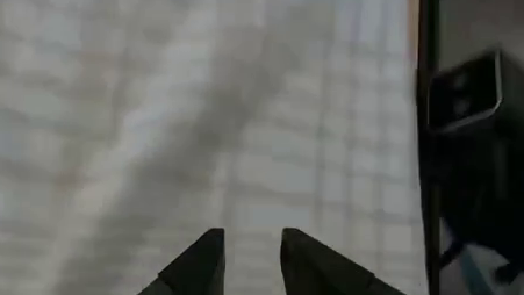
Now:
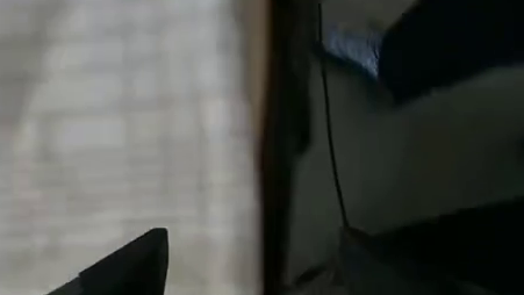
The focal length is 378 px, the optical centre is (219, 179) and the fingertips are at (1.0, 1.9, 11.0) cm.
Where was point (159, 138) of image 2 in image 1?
[343, 238]
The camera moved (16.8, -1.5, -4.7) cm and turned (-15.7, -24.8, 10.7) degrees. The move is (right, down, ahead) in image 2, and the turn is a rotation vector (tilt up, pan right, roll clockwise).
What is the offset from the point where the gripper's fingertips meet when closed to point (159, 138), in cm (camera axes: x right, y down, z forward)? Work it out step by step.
In image 1: (343, 238)
Lens distortion: small
Without the rotation = (343, 238) rotated by (15.7, 24.8, -10.7) degrees = (574, 84)
Disparity in x = 574 − 159 = 415 px
Pixels from centre = 574 − 219 = 355 px
Depth = (focal length × move right − pixels from centre × move ahead) ÷ disparity = (378 × 16.8 − 355 × (-4.7)) ÷ 415 = (6350.4 − (-1668.5)) ÷ 415 = 8018.9 ÷ 415 = 19.3 cm
Right of the camera = (x − centre x) × depth ÷ focal length = (159 − 219) × 19.3 ÷ 378 = -3.1 cm
Down from the camera = (y − centre y) × depth ÷ focal length = (138 − 179) × 19.3 ÷ 378 = -2.1 cm
From the fingertips = (right, down, depth) − fingertips = (-3.1, -2.1, 19.3) − (1.0, 1.9, 11.0) = (-4.1, -4.0, 8.3) cm
Between the fingers? no
